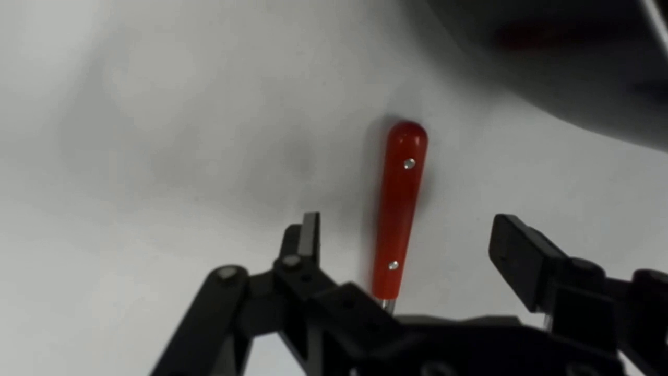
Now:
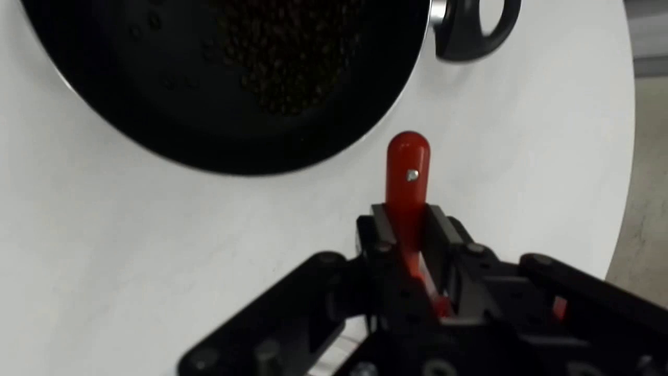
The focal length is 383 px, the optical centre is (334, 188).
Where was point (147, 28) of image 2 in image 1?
out of view
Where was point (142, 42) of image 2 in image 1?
out of view
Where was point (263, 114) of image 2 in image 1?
out of view
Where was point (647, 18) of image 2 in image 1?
out of view
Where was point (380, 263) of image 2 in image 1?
on the gripper
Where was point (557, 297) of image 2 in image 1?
on the gripper
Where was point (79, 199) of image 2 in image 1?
[305, 127]
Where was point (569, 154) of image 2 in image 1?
out of view
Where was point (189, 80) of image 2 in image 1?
out of view
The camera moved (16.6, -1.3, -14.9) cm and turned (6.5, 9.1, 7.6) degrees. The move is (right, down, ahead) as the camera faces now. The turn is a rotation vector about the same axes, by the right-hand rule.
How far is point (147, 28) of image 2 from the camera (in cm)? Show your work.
Same point in image 1: out of view, so can't triangulate
Estimated depth ≈ 29.5 cm
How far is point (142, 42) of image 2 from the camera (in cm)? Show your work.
Same point in image 1: out of view, so can't triangulate
Estimated depth ≈ 29.6 cm
